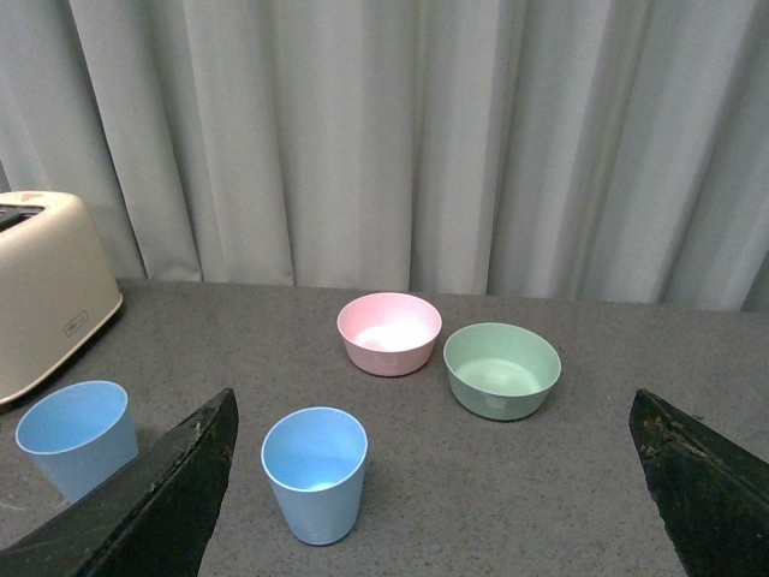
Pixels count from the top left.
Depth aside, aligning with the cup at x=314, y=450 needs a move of 67 millimetres left and 237 millimetres down.
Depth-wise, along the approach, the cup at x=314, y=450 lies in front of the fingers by 199 millimetres.
